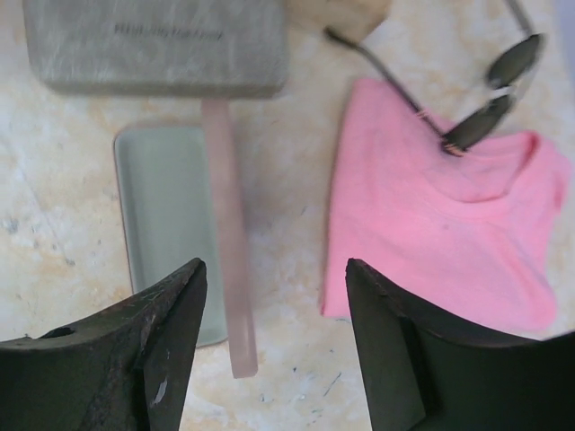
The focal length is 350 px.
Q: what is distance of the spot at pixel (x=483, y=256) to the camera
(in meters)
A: 0.321 m
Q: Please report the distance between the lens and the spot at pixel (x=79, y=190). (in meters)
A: 0.242 m
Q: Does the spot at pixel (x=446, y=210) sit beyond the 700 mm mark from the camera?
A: no
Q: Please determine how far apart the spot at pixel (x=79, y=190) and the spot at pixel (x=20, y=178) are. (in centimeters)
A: 3.6 cm
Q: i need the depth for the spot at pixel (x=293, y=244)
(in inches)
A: 11.4 in
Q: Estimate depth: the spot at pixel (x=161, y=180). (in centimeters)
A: 25.8 cm
